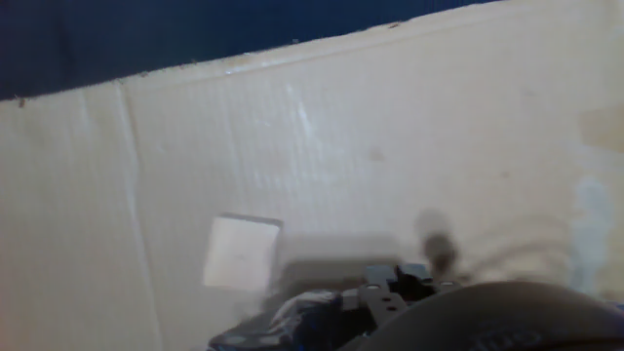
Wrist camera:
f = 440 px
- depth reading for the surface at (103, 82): 35.4 cm
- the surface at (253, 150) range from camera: 36.0 cm
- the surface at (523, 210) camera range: 37.1 cm
